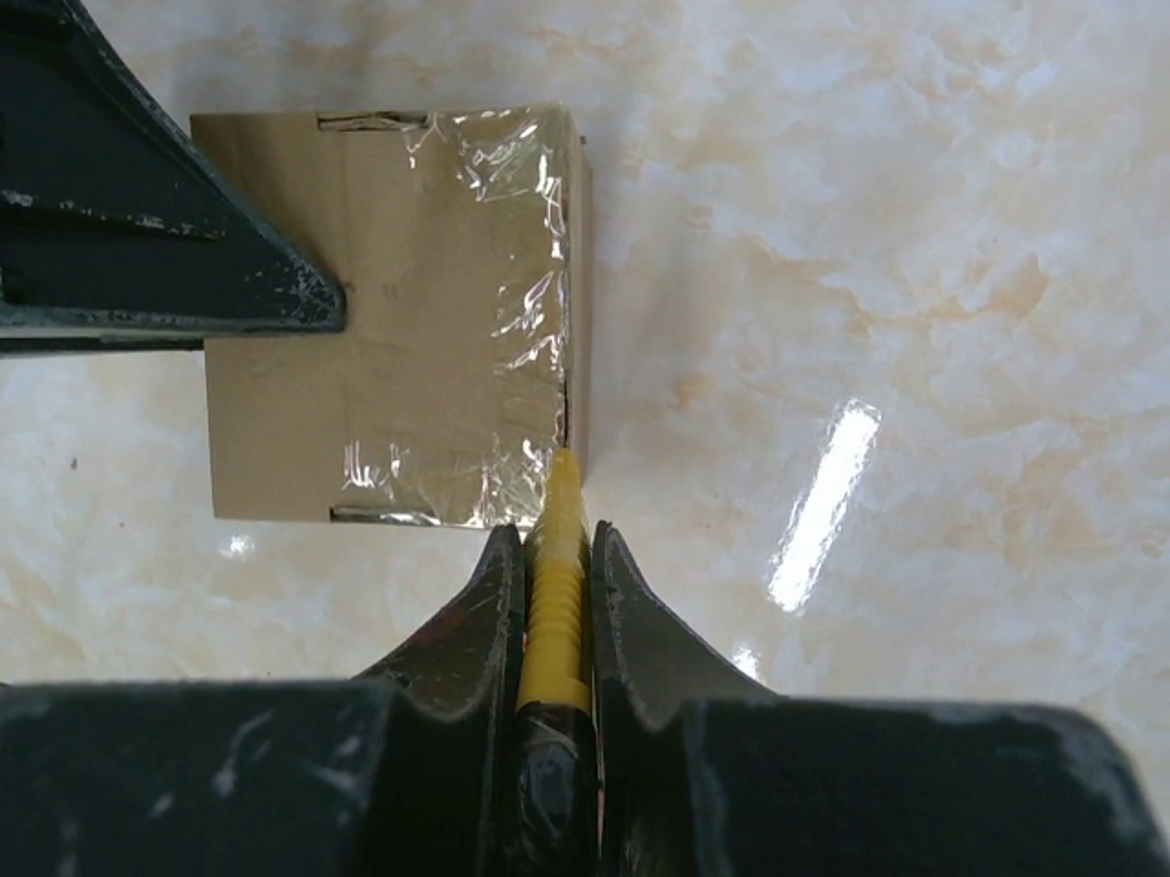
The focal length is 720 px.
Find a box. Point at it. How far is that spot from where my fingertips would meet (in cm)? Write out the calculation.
Where the fingertips would meet: pixel (567, 542), depth ≈ 14.9 cm
Box: pixel (425, 415), depth ≈ 19.3 cm
Ahead = object depth − fingertip depth = 19.3 − 14.9 = 4.4 cm
Right of the fingertips ≈ -3.9 cm
Down from the fingertips ≈ -2.8 cm
Straight-line distance = √(ahead² + right² + down²) = √(4.4² + (-3.9)² + (-2.8)²) = 6.5 cm
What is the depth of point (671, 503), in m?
0.254
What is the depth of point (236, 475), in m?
0.198
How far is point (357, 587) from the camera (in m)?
0.269
